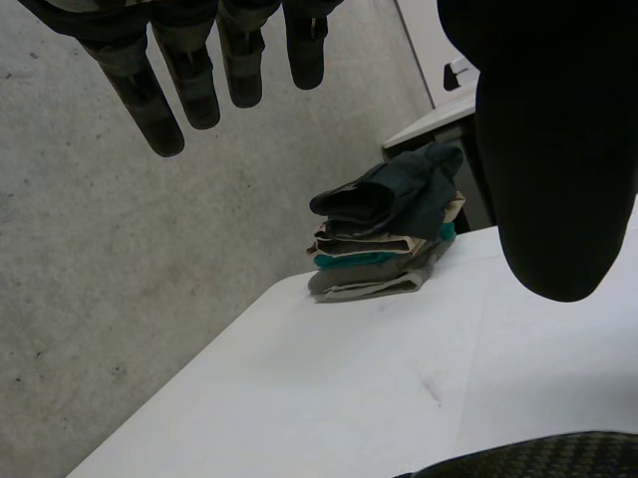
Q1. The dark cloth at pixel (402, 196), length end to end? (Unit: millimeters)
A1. My estimate is 212 millimetres.

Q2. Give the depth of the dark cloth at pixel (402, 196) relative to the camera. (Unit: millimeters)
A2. 559 millimetres, roughly.

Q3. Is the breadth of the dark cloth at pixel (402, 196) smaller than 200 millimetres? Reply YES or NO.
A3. YES.

